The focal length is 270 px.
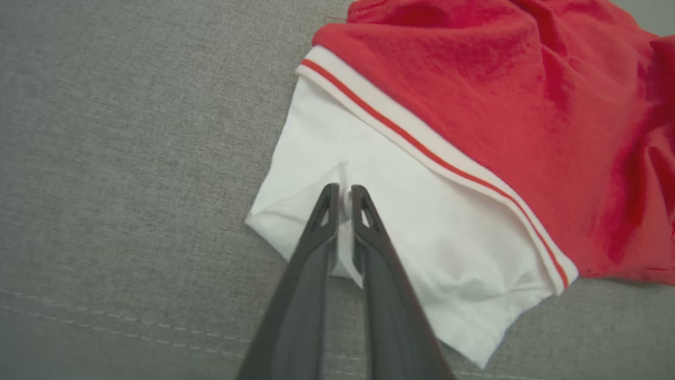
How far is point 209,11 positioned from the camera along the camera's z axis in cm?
12.9

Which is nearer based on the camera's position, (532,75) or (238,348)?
(238,348)

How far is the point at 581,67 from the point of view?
0.151m

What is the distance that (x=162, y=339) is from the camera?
97mm

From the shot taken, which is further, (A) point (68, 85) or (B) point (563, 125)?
(B) point (563, 125)

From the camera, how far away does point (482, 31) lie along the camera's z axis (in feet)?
0.454

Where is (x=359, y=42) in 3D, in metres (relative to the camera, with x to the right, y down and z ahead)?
(0.011, -0.075, 0.132)

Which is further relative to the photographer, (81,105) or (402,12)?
(402,12)

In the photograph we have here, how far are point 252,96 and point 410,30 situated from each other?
8.8 cm

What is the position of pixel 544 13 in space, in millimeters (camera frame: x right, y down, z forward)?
(130, -111, 156)

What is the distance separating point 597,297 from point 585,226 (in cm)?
3.6

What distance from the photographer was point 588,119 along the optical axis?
0.473 feet

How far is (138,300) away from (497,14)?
0.224m

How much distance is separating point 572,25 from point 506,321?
7.52 inches

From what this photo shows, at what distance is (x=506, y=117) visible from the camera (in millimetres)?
145

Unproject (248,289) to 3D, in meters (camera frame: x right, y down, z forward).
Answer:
(-0.034, 0.038, 0.101)

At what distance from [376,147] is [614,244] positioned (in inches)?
5.55

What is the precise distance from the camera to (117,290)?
94mm

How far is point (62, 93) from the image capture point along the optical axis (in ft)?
0.332

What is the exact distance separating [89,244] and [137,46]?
3.43 inches

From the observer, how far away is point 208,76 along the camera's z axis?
116 mm
